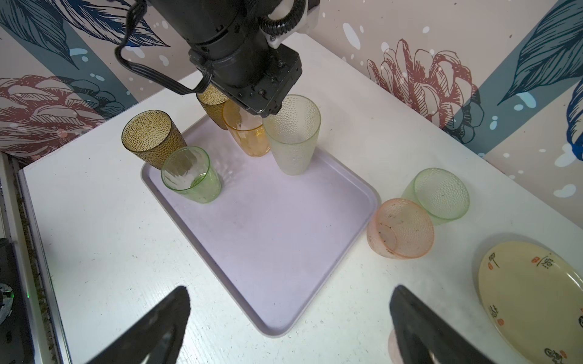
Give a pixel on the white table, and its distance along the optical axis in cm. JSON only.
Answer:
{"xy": [94, 220], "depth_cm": 36.6}

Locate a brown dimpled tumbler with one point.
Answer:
[210,105]

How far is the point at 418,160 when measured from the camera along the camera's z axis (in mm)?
391

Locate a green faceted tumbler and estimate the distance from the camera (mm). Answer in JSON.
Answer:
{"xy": [192, 176], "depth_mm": 382}

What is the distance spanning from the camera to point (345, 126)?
432 millimetres

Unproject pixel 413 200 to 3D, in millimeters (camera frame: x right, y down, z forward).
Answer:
(170, 29, 285)

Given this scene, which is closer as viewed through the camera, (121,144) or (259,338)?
(259,338)

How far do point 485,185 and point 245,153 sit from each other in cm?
44.9

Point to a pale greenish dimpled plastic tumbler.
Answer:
[293,139]

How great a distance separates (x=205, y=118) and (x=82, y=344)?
0.39 meters

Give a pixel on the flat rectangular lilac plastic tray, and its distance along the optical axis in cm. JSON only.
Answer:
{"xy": [268, 236], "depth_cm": 34.1}

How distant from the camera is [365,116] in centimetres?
44.1

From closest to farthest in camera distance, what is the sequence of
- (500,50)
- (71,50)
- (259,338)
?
(259,338) < (500,50) < (71,50)

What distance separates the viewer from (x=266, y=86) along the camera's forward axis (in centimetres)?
19.8

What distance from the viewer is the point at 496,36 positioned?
0.999ft

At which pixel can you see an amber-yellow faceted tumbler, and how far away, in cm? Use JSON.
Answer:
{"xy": [249, 135], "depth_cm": 32.7}

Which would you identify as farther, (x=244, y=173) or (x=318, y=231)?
(x=244, y=173)

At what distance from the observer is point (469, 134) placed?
0.40 m

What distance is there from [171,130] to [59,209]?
27.7 cm

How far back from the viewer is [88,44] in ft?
1.38

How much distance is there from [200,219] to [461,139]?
527mm

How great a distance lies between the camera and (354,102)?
0.46 metres

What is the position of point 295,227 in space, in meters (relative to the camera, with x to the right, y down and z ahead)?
(0.008, 0.077, 0.346)
